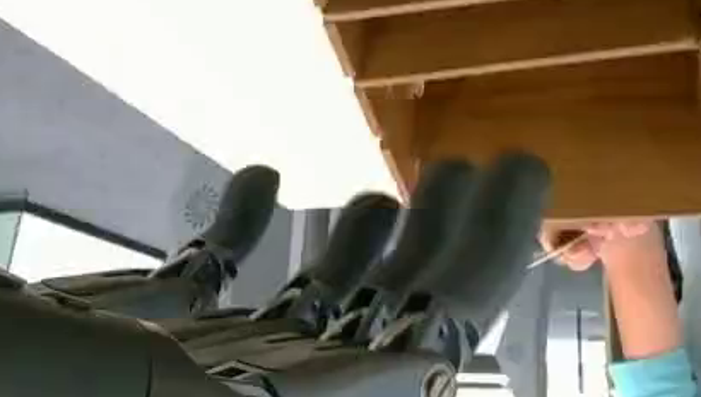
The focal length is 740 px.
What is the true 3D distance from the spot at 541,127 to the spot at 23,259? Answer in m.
3.510m.
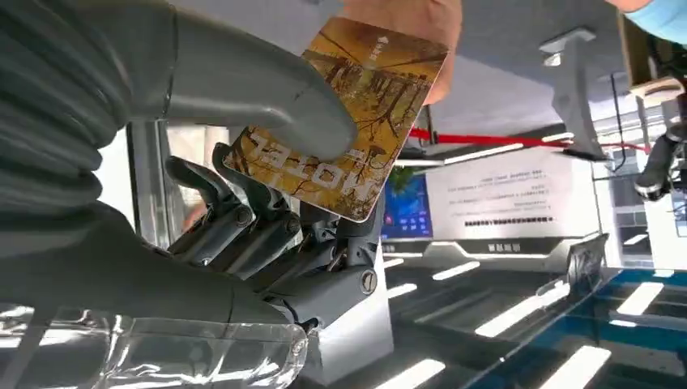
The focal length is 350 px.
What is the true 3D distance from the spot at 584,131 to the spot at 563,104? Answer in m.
0.284m.
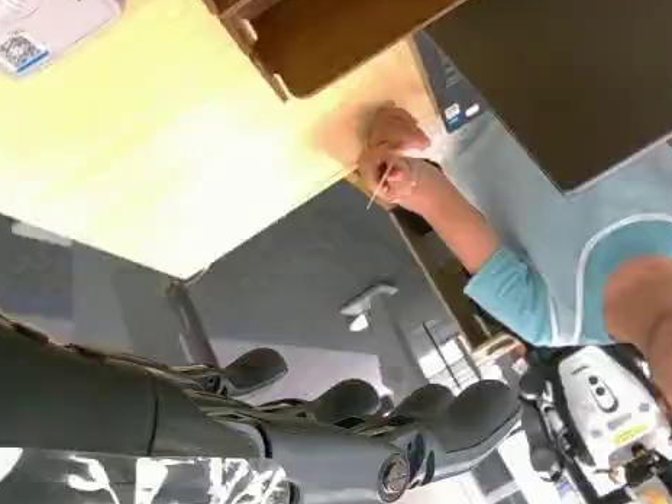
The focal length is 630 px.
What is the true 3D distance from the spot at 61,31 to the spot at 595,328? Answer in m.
0.842m.
